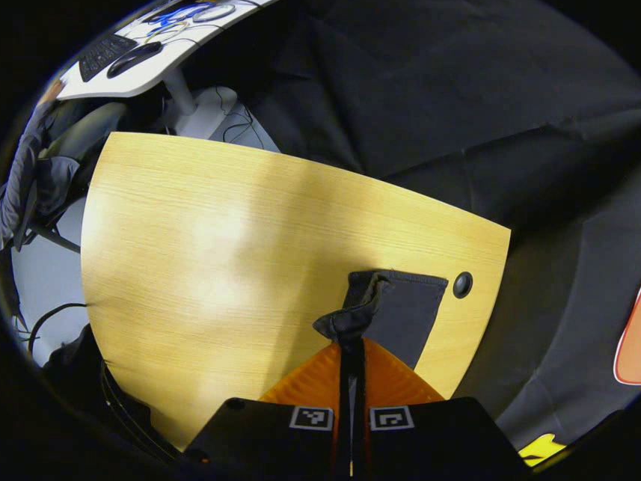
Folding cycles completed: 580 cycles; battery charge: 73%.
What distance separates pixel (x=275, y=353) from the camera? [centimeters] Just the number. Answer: 29.8
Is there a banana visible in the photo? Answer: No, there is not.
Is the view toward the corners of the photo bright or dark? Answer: Mostly dark.
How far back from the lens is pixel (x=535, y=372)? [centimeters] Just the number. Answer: 25.7
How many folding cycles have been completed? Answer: A total of 580 cycles have been completed.
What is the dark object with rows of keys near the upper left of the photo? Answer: It is a computer keyboard.
